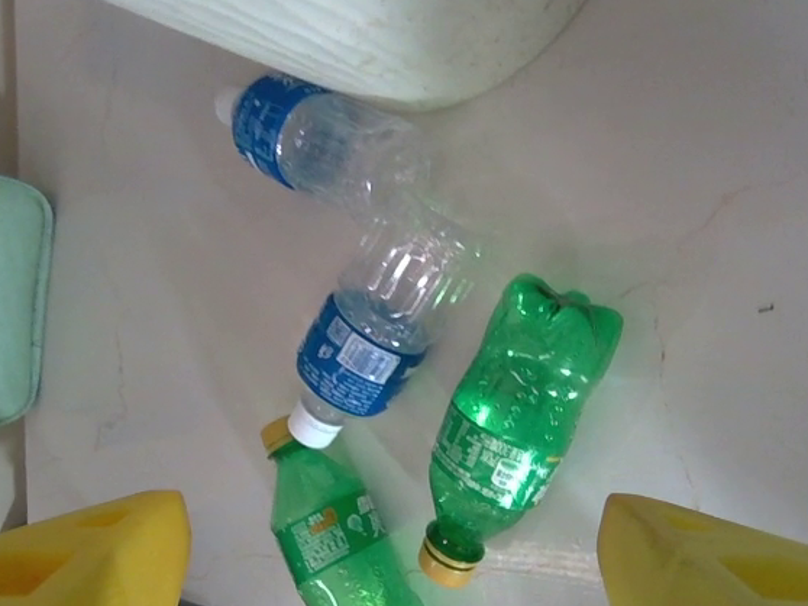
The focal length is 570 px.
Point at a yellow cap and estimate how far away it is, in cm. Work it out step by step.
Pixel: (449, 571)
Edges: (420, 554), (470, 580)
Size in pixels = √((470 − 420)² + (580 − 554)²) = 56 px
Physical size ≈ 2.8 cm
Depth = focal length × physical size / size in pixels = 570 × 2.8 / 56 = 28.5 cm
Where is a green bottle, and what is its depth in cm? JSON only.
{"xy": [545, 354], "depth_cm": 24.6}
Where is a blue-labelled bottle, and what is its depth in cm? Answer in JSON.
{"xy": [326, 144], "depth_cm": 30.9}
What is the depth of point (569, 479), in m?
0.291
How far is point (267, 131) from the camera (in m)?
0.329
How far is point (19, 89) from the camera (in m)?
0.648
